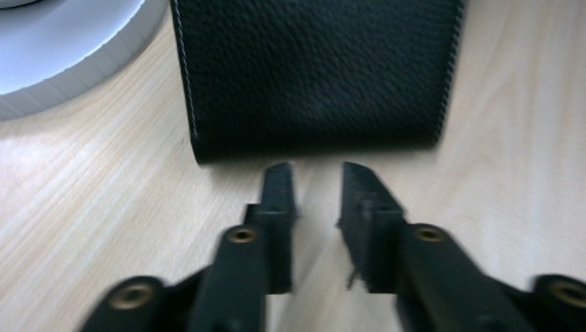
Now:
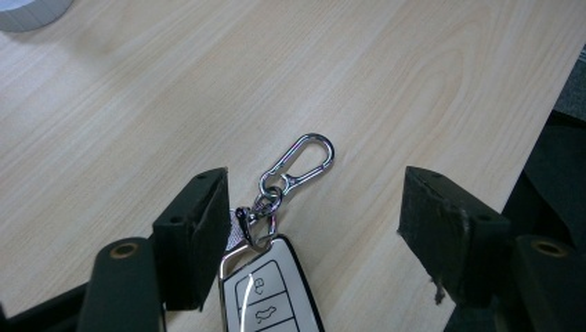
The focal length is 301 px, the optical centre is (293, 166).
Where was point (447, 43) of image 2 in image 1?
[452, 203]
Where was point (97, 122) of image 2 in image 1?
out of view
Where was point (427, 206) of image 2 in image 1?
on the gripper
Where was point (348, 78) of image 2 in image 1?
[309, 305]
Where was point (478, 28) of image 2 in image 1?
[493, 164]
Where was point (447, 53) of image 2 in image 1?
[455, 222]
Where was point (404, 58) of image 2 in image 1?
hidden
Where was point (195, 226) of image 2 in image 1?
on the gripper
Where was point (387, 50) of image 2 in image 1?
hidden
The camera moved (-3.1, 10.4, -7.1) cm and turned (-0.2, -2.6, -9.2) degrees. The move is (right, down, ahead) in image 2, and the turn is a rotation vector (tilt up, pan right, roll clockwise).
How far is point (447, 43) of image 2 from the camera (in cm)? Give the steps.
In image 1: (452, 203)
Lens distortion: small
Without the rotation = (452, 203) rotated by (0.2, 2.6, 9.2) degrees = (462, 230)
Disparity in y = 230 - 43 = 187 px
Pixels from centre = 230 - 166 = 64 px
Depth = (focal length × move down - pixels from centre × move ahead) / disparity = (301 × 10.4 - 64 × (-7.1)) / 187 = (3130.4 - (-454.4)) / 187 = 3584.8 / 187 = 19.2 cm
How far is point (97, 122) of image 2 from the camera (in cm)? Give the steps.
In image 1: out of view, so can't triangulate
Estimated depth ≈ 16.9 cm
